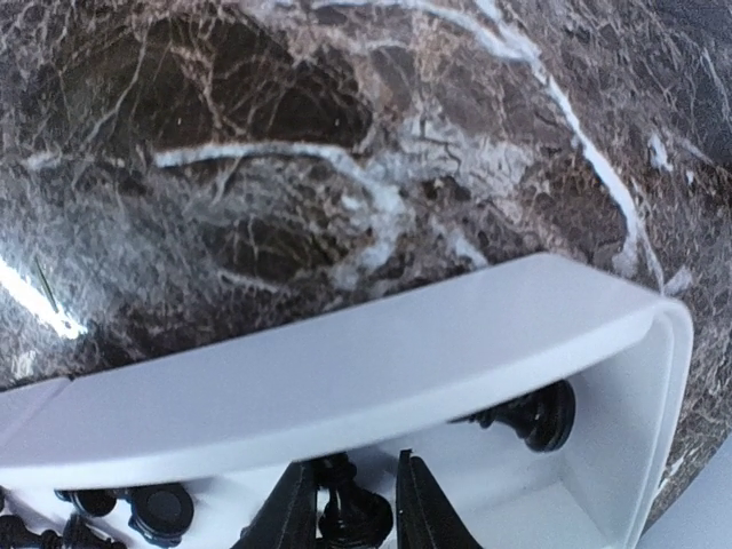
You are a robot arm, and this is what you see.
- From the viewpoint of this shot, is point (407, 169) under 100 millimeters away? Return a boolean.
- True
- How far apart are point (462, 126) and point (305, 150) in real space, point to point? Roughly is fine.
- 34 millimeters.
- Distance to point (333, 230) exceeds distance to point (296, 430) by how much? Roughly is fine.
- 34 millimeters.
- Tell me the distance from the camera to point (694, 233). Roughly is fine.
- 92 millimeters.
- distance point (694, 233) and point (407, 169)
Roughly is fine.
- 99 millimeters.
